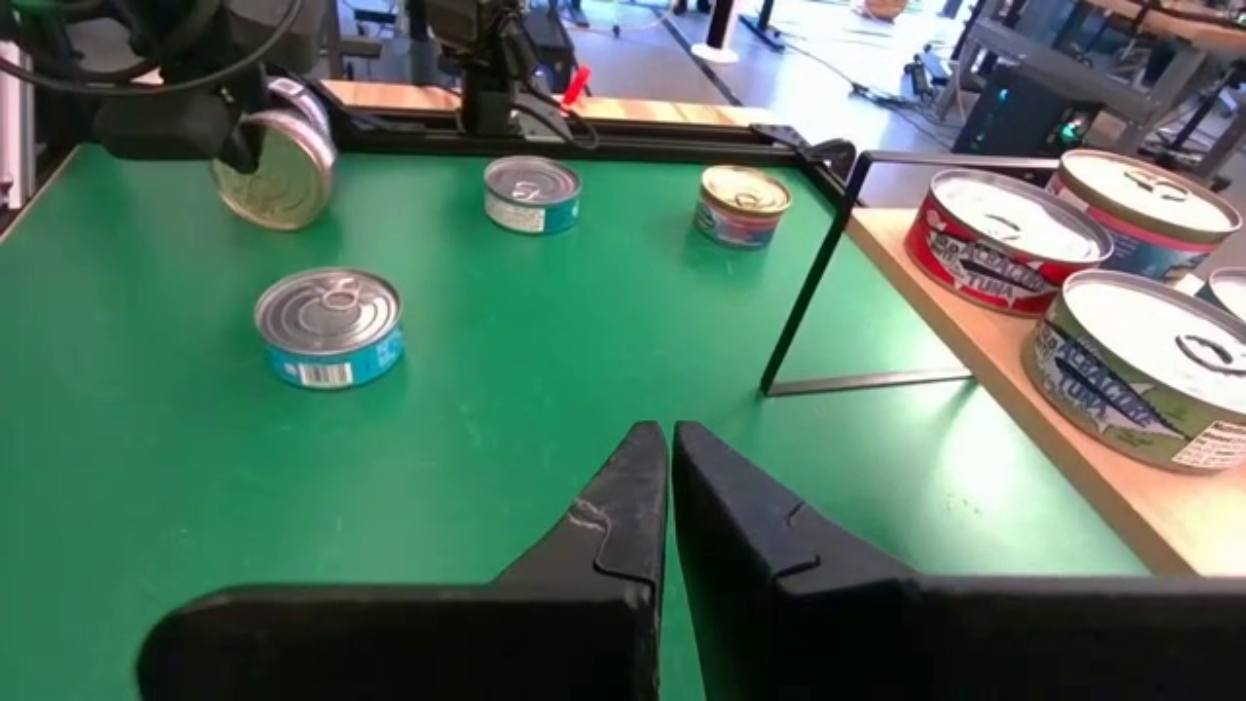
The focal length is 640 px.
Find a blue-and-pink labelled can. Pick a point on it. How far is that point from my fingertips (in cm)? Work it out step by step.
Where the fingertips would meet: at (682, 454), depth ≈ 10.9 cm
Blue-and-pink labelled can: at (746, 197), depth ≈ 57.6 cm
Ahead = object depth - fingertip depth = 57.6 - 10.9 = 46.7 cm
Right of the fingertips ≈ 10.4 cm
Down from the fingertips ≈ -15.3 cm
Straight-line distance = √(ahead² + right² + down²) = √(46.7² + 10.4² + (-15.3)²) = 50.2 cm
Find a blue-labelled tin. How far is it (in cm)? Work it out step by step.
Location: (530, 182)
Edge pixels: (485, 195), (579, 195)
Size in the image = 579 - 485 = 94 px
Real size ≈ 8.0 cm
Depth = focal length × real size / size in the image = 640 × 8.0 / 94 = 54.5 cm
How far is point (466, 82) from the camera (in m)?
0.617
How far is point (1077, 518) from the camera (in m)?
0.404
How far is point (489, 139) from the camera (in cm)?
64.7
